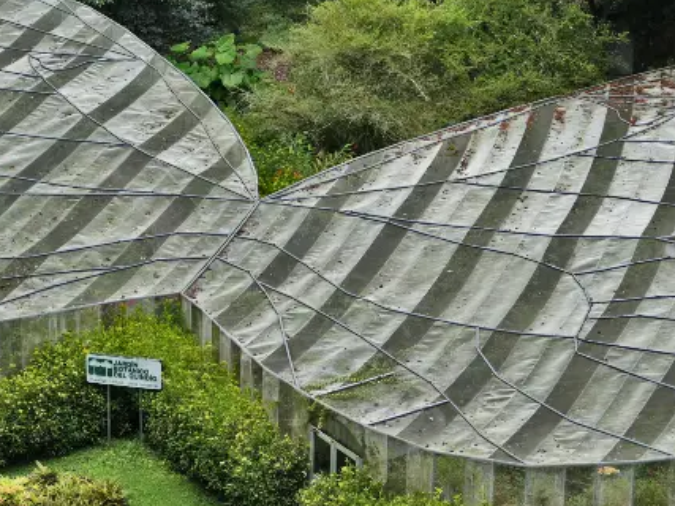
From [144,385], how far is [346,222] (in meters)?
4.37

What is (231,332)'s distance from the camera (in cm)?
2282

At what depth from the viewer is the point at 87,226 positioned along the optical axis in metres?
25.6

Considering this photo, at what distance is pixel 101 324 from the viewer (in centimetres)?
2435

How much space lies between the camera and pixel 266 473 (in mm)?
21248

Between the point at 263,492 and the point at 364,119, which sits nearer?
the point at 263,492

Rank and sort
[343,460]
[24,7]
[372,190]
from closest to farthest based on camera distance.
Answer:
1. [343,460]
2. [372,190]
3. [24,7]

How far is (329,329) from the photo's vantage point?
22.0m

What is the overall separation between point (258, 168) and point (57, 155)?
211 inches

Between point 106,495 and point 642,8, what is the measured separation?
2017 centimetres

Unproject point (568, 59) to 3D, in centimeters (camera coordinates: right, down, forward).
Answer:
(507, -425, 3154)

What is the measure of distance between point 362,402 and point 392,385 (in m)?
0.53

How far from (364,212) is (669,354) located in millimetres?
6312

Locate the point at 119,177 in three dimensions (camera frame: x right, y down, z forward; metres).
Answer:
(-4.03, -1.39, 26.54)

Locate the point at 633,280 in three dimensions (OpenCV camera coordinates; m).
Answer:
(4.51, 0.42, 21.84)

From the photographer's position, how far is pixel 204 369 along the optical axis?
23351 mm

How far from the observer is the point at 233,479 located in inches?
850

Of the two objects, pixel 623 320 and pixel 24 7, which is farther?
pixel 24 7

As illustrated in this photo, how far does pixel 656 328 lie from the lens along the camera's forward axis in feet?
67.9

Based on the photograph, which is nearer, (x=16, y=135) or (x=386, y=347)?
(x=386, y=347)

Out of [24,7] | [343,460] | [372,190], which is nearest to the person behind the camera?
[343,460]

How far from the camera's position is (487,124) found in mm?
26250

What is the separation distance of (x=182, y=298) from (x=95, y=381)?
217cm
